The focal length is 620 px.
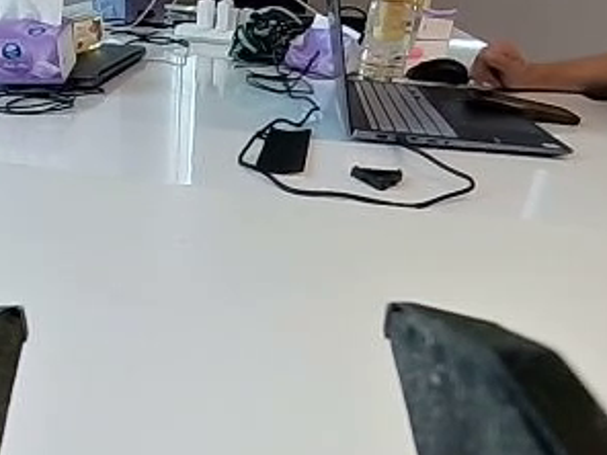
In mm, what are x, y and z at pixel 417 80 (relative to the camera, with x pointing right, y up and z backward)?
(171, 222, -1010)

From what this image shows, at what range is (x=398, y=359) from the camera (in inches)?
3.98

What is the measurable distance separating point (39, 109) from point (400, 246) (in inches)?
18.40

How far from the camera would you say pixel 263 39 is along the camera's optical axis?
1069 millimetres

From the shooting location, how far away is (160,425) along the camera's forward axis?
256 millimetres

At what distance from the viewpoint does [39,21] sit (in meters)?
0.76

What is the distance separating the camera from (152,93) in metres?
0.82

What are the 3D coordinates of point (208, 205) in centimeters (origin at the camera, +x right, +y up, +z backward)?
(-7.5, 1.7, -48.4)

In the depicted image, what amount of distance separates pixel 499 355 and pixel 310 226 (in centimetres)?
39.4

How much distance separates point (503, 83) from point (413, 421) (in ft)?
3.37

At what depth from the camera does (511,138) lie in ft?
2.45

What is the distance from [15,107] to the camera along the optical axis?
695 millimetres

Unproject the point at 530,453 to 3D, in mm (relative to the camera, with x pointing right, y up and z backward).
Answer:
(23, -23, -64)

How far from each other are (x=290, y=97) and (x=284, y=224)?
1.479 ft

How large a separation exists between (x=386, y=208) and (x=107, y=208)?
22.2cm

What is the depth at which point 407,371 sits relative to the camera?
98mm

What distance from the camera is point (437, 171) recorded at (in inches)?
24.72
